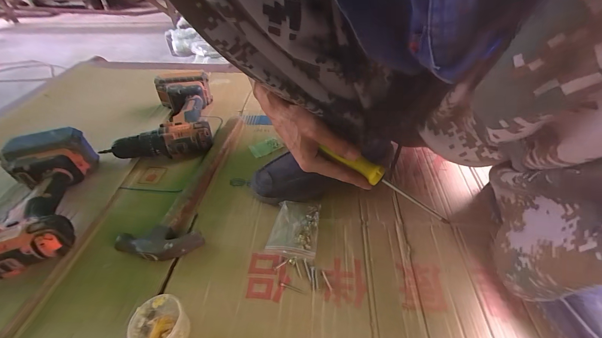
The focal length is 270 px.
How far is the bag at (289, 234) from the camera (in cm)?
39.9
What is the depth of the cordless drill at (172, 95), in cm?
57.8
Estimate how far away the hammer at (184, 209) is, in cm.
48.4
